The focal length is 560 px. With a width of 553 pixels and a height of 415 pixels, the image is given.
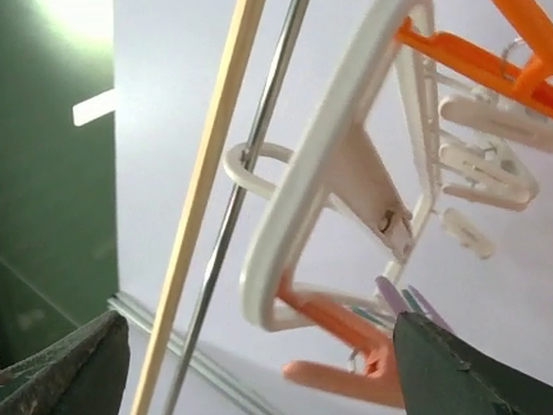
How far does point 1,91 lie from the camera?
51.89 inches

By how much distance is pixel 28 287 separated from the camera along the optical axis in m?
1.839

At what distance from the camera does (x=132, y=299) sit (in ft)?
3.550

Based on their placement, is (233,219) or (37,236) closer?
(233,219)

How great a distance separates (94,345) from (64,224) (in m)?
1.452

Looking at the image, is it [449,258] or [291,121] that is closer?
[449,258]

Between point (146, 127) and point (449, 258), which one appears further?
point (146, 127)

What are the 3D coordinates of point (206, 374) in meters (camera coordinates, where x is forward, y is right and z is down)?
(1.022, -0.131, 0.314)

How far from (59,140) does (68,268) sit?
46.1 centimetres

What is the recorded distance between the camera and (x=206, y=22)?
0.628 meters

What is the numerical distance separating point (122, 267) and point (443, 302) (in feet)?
2.113

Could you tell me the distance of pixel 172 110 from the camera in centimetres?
73.7

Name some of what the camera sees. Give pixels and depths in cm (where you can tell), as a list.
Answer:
- shiny metal bar [250,164]: 36.7 cm
- hanger [330,131]

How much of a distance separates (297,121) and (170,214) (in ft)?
1.043

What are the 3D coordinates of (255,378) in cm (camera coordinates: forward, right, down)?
(97.4, -3.7, 30.6)

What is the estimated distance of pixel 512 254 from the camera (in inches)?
21.31

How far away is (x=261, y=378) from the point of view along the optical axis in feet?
3.143

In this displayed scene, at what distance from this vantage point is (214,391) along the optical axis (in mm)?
1023
